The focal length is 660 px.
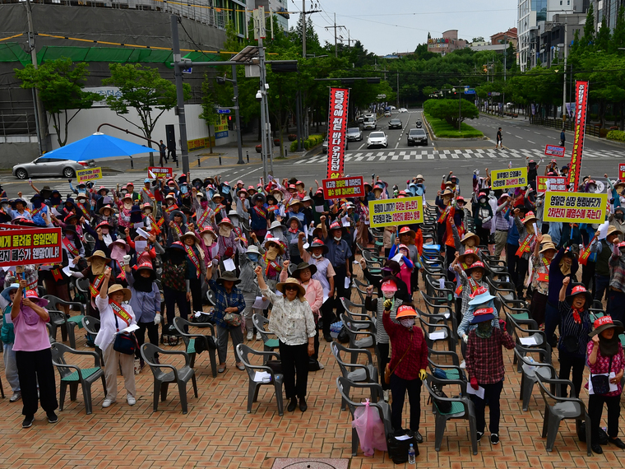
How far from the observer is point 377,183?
55.8 ft

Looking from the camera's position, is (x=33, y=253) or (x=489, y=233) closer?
(x=33, y=253)

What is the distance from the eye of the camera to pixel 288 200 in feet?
56.5

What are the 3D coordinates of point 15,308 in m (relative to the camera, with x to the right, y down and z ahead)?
(-3.43, 0.86, 8.11)

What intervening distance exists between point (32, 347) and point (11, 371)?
130 cm

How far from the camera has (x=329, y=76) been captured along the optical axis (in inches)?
1994

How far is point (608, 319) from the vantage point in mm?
6820

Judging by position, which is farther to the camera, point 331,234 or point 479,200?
point 479,200

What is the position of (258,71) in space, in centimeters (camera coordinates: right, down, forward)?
(-211, -656, 2699)

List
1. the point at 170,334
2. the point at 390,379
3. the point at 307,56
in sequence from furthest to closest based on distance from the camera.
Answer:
1. the point at 307,56
2. the point at 170,334
3. the point at 390,379

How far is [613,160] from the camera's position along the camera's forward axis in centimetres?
4004

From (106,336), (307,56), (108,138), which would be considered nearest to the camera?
(106,336)

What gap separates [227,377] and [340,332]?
1.86 meters

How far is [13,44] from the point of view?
162ft

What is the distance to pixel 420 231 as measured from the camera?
14.0m

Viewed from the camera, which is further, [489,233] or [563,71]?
[563,71]

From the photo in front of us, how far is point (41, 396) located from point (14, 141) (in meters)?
44.8

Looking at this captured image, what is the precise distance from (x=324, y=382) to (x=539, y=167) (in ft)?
100

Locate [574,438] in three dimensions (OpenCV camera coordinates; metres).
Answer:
(3.07, 2.39, 7.47)

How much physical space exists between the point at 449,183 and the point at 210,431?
11.0 metres

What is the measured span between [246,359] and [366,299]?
322 centimetres

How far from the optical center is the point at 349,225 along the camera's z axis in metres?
12.7

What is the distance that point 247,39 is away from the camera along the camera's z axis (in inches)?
2562
